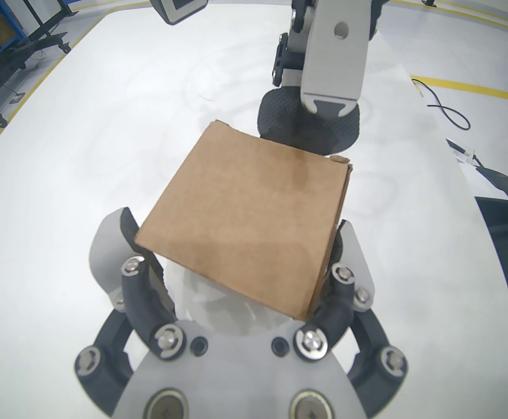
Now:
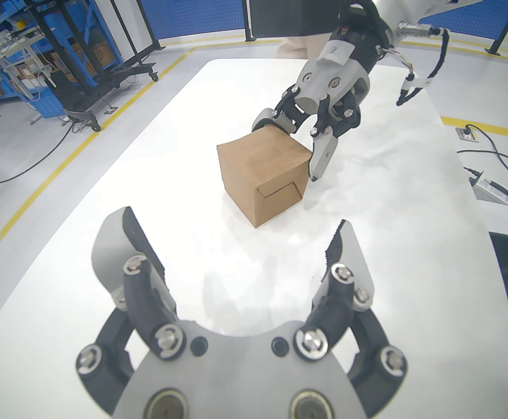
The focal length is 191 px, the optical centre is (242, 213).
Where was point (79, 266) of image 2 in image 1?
out of view
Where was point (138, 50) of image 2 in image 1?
[43, 20]
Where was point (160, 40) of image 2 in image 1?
[70, 5]
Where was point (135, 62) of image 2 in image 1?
[42, 34]
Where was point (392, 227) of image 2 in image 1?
[378, 239]
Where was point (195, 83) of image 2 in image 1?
[84, 44]
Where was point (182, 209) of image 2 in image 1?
[54, 262]
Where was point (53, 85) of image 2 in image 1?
out of view
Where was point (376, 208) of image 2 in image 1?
[353, 211]
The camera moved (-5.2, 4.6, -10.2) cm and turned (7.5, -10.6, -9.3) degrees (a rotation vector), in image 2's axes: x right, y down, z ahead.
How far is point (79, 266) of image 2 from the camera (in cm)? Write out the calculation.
In image 1: out of view, so can't triangulate
Depth by eye: about 24.4 cm
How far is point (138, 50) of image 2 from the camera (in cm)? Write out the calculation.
In image 1: (43, 20)
Lens distortion: too large to triangulate
Depth by eye: about 266.4 cm
